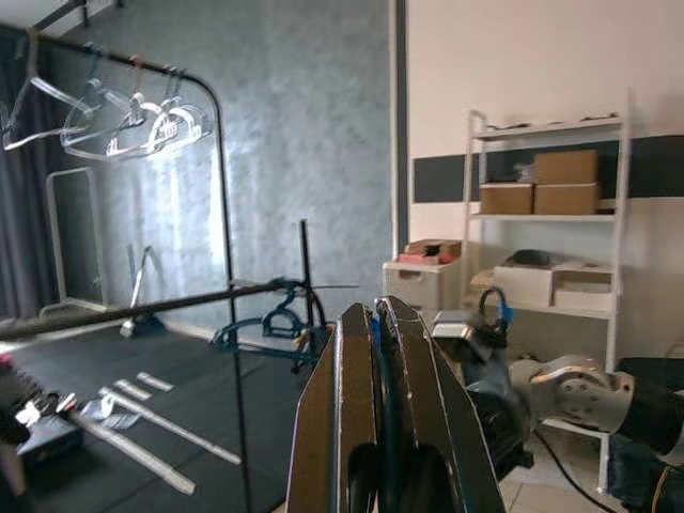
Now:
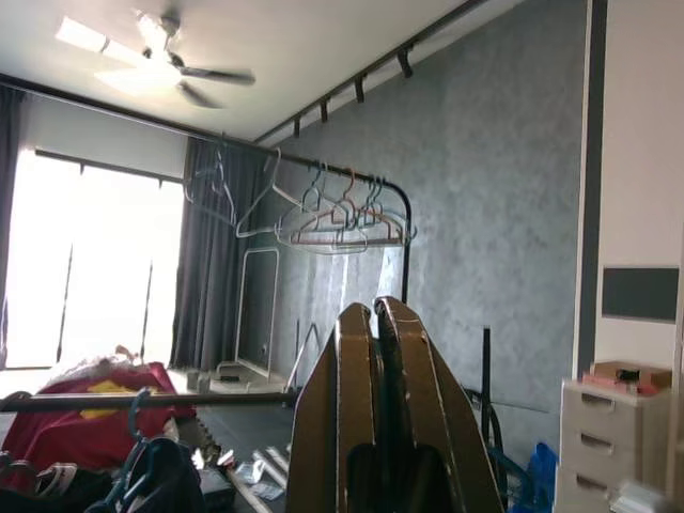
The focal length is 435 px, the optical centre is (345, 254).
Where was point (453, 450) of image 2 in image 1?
on the gripper
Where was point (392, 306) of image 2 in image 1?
on the gripper
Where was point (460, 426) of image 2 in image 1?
on the gripper
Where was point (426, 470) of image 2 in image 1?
on the gripper
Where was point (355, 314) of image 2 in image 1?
on the gripper
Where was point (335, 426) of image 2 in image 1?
on the gripper
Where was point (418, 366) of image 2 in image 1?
on the gripper
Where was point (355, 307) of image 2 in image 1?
on the gripper
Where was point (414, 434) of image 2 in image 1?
on the gripper
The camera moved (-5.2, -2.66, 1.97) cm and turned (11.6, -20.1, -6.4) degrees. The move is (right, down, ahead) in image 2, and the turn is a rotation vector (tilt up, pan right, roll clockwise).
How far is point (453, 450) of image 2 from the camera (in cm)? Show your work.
Same point in image 1: it moves with the camera, so can't triangulate
Estimated depth ≈ 6.7 cm
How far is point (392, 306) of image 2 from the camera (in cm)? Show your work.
Same point in image 1: it moves with the camera, so can't triangulate
Estimated depth ≈ 9.3 cm
